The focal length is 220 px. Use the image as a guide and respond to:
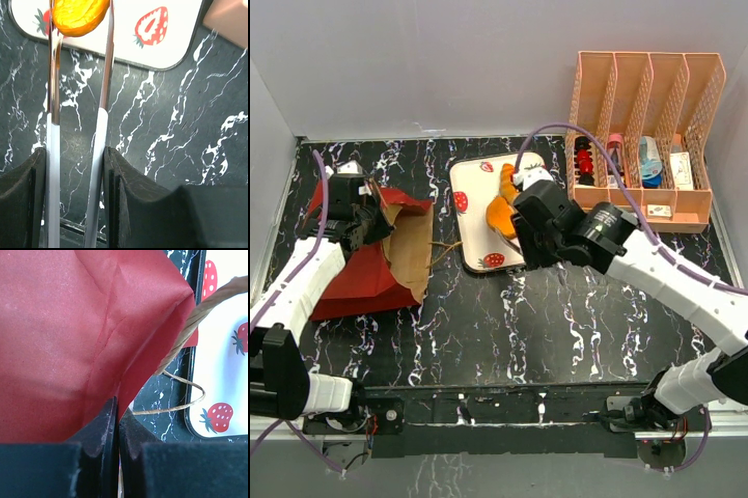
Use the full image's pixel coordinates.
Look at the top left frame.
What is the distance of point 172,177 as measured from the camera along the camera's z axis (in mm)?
393

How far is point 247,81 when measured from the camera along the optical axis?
384 mm

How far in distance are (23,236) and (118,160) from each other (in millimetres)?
57

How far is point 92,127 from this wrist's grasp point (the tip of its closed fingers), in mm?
209

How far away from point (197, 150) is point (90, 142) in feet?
0.582

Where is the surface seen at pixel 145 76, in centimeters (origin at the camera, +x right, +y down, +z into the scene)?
(3.0, -7.3, 35.3)

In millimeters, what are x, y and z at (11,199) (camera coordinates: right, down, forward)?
(-33, 23, 62)

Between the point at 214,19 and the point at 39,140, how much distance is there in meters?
0.310

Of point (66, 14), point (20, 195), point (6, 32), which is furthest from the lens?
point (6, 32)

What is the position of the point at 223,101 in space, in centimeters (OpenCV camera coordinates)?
(15.5, -3.5, 38.3)

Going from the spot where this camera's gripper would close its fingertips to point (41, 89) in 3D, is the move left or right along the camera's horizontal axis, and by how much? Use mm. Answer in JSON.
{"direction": "left", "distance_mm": 95}

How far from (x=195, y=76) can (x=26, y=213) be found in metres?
0.341

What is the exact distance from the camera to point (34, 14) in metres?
0.304

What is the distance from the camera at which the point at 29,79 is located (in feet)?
1.060

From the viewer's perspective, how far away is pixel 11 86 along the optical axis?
32.0cm

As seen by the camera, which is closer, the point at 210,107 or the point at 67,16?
the point at 67,16

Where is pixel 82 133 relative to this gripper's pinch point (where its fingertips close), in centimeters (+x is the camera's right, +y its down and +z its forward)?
(-3.5, -0.4, 20.7)

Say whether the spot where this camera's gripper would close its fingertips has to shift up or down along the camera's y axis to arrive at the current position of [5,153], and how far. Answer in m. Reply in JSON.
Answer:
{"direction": "down", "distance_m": 0.029}

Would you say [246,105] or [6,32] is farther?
[246,105]

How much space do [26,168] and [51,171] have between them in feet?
0.089

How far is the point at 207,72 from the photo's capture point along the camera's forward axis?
1.212ft

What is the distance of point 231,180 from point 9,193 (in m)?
0.416

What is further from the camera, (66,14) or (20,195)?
(66,14)

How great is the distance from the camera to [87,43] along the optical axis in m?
0.325

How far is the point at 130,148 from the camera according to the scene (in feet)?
1.216

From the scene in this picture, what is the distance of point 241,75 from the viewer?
1.246 ft

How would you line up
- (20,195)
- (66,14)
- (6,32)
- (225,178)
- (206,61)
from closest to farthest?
1. (20,195)
2. (66,14)
3. (6,32)
4. (206,61)
5. (225,178)
